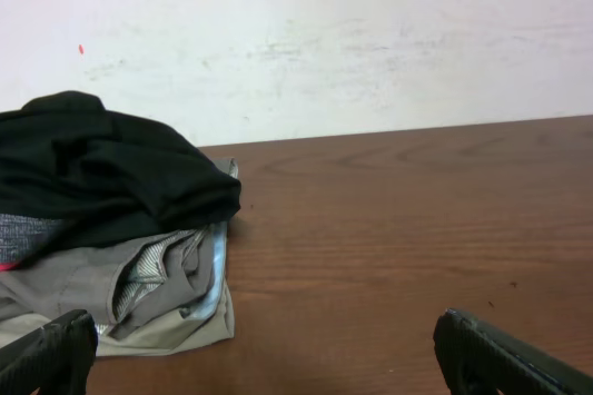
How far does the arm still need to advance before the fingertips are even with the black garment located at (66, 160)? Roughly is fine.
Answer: The black garment located at (66, 160) is 0.17 meters ahead.
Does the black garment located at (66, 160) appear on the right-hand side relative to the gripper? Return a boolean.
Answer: False
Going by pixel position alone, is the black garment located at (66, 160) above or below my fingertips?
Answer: In the image, the black garment located at (66, 160) is above the fingertips.
